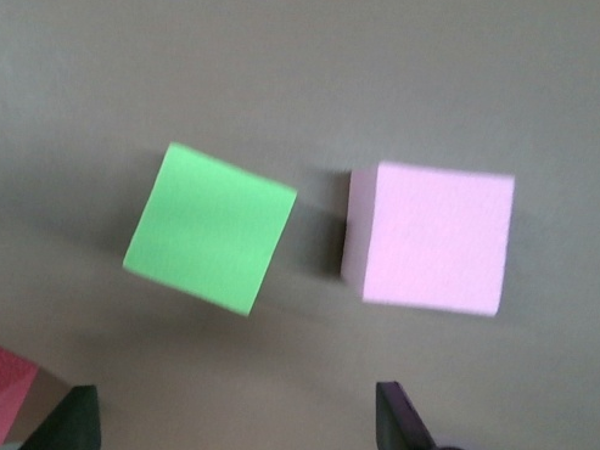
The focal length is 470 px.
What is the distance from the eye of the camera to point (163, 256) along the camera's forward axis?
0.190 meters

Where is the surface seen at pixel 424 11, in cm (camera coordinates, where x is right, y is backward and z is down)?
(6.8, -26.0, -11.7)

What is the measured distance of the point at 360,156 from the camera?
26.2 cm

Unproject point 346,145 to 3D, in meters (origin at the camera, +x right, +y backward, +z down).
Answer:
(0.025, -0.261, -0.044)

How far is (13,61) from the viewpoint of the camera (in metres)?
0.249

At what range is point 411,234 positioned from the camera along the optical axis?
197mm

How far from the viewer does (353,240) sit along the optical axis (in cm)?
23.6

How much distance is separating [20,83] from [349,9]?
0.615 feet

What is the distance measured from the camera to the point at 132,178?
0.256 metres

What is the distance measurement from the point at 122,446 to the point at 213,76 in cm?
21.5

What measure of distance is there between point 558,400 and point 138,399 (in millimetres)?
236

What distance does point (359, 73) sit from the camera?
0.260m

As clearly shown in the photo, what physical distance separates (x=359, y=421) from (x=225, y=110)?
0.189m

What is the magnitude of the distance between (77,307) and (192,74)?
0.476 ft

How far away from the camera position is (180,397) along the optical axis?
26.2 cm

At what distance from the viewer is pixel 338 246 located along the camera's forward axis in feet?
0.863

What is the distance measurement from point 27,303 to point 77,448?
158 millimetres

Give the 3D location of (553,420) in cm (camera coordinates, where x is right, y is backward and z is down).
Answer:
(14.1, -27.3, 11.0)
